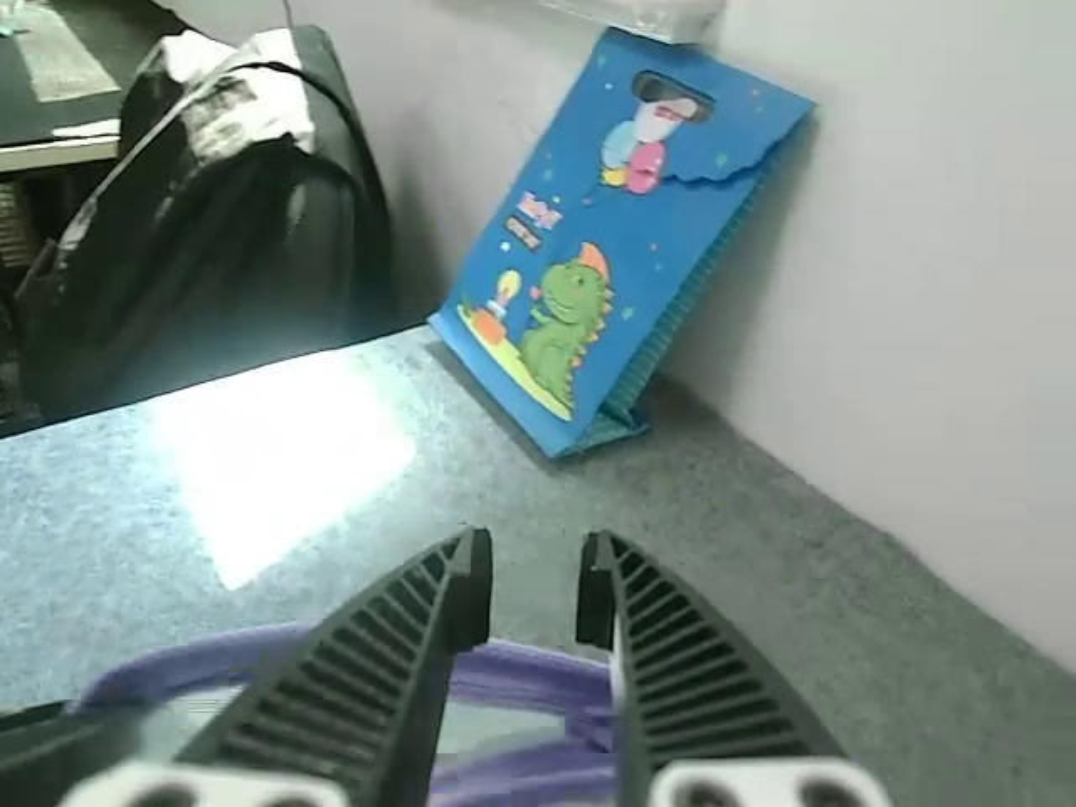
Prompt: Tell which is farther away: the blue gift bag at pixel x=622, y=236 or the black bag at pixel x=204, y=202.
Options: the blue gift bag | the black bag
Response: the black bag

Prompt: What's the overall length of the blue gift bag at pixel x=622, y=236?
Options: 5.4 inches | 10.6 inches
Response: 10.6 inches

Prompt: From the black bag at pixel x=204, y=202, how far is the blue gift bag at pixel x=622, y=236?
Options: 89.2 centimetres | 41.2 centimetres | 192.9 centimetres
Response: 41.2 centimetres

